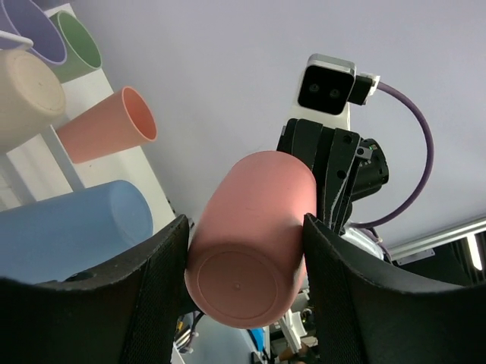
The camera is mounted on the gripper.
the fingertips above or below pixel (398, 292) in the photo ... above
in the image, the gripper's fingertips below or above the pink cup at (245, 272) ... above
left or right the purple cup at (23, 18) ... left
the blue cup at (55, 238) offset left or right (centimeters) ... left 14
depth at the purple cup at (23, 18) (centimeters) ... 34
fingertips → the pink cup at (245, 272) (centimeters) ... 3
